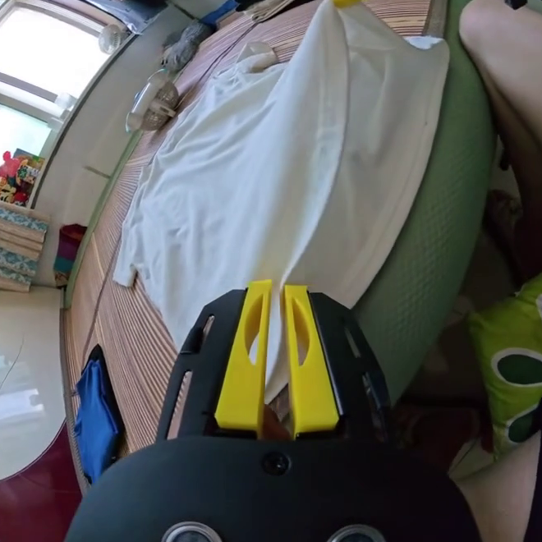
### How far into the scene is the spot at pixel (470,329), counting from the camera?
It's about 24.7 centimetres away.

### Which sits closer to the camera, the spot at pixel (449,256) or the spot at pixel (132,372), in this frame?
Going with the spot at pixel (449,256).

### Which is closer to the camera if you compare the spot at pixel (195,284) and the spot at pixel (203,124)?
The spot at pixel (195,284) is the nearer one.

